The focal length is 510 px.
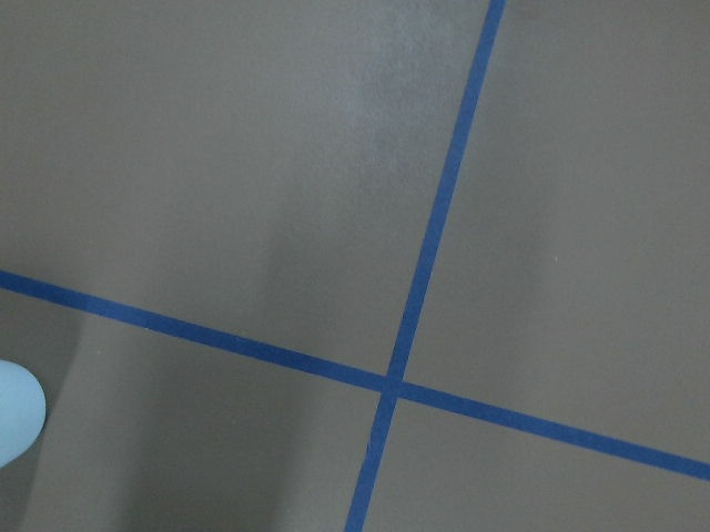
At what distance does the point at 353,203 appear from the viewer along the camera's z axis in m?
0.32

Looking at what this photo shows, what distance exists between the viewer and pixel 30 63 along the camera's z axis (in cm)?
32.0

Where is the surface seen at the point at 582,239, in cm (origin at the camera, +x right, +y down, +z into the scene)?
(14.6, -1.5, 32.7)

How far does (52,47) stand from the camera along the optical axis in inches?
12.70

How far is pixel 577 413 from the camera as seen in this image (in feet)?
1.03

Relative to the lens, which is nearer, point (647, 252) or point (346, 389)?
point (346, 389)

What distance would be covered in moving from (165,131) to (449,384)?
0.771 feet

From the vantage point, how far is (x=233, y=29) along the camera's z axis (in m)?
0.33

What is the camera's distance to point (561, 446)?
0.31m

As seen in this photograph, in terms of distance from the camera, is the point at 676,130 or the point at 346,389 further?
the point at 676,130

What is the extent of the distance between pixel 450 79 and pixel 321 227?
13.1cm

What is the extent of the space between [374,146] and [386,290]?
93mm

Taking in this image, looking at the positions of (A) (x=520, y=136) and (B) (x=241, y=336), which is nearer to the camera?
(B) (x=241, y=336)

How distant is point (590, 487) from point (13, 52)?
17.58 inches

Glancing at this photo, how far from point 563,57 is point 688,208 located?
0.13 m

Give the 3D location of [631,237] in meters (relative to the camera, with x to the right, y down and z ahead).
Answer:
(0.178, -0.017, 0.329)

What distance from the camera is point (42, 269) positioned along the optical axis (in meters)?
0.30

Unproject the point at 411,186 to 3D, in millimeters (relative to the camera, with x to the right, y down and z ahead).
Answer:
(35, -49, 325)

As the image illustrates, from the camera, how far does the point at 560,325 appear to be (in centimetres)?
31.9

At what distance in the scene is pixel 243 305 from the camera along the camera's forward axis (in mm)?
309

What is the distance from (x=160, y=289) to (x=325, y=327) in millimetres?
102
